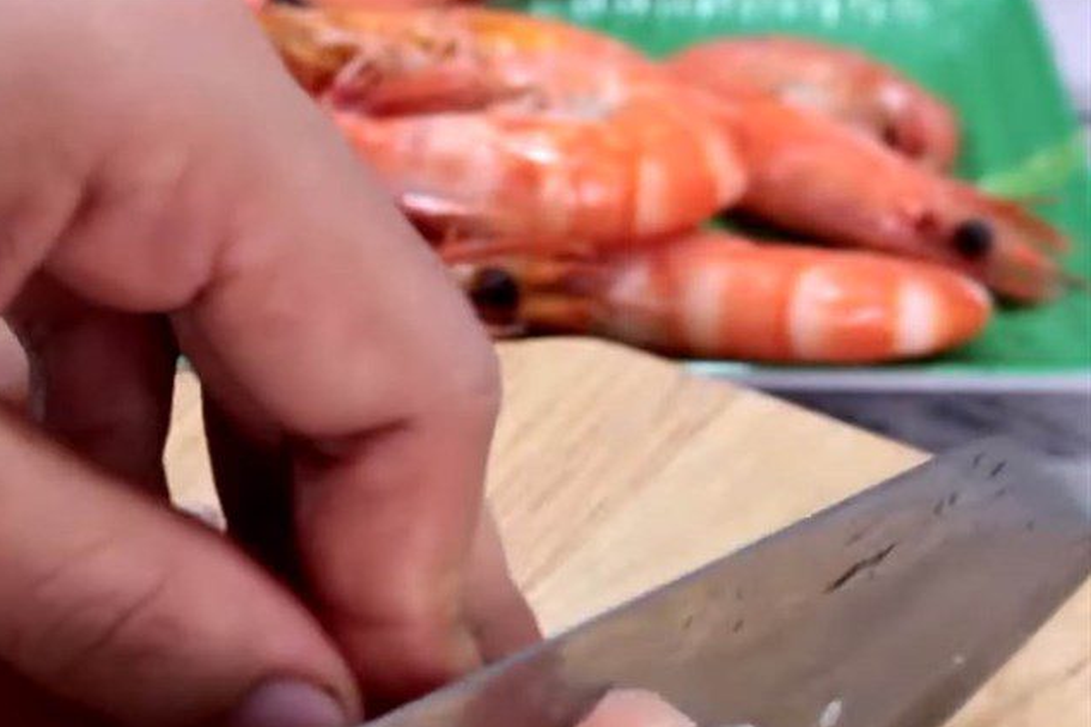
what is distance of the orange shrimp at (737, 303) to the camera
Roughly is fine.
Roughly 49 cm.

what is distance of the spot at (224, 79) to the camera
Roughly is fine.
Roughly 26 cm.

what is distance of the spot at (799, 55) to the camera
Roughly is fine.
Roughly 58 cm.

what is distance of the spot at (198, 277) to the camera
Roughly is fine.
Roughly 27 cm.

